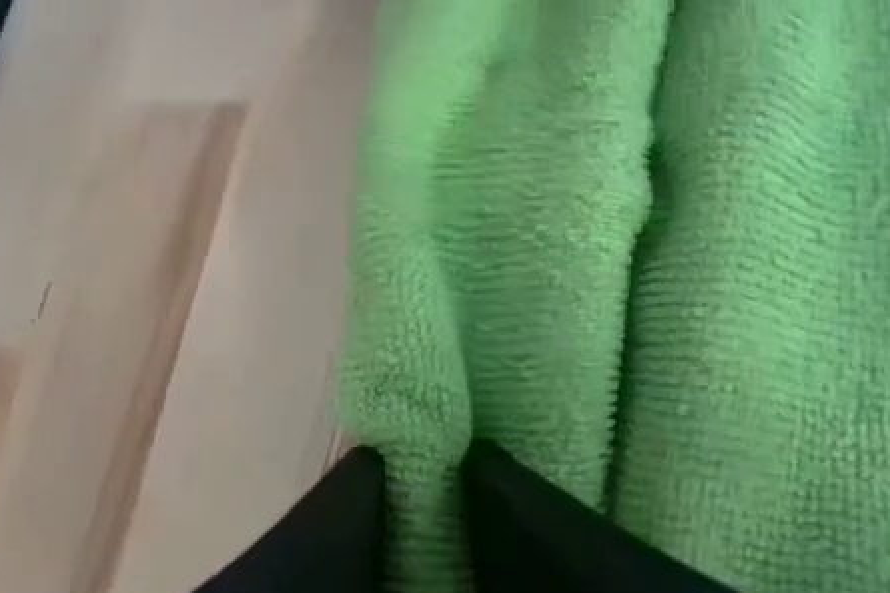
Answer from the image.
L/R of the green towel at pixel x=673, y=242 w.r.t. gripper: right
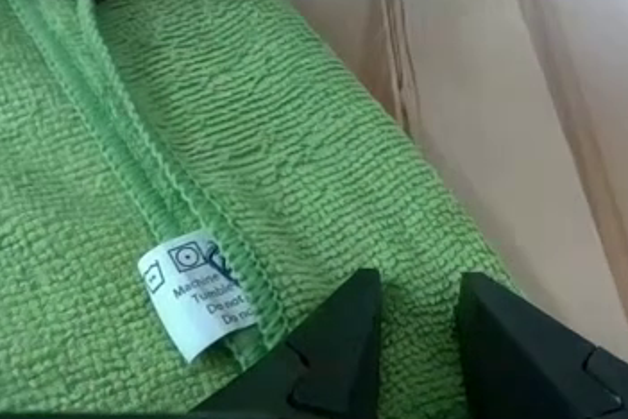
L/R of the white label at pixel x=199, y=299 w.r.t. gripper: left
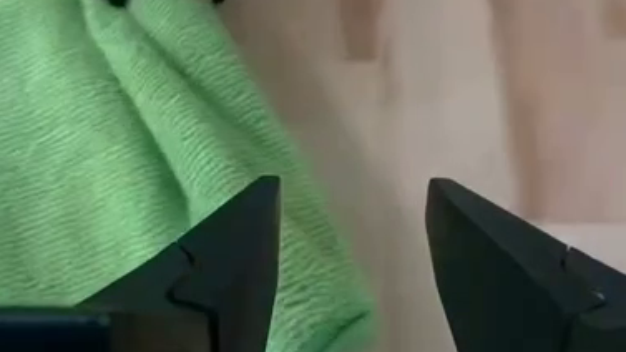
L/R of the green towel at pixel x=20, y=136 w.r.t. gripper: left
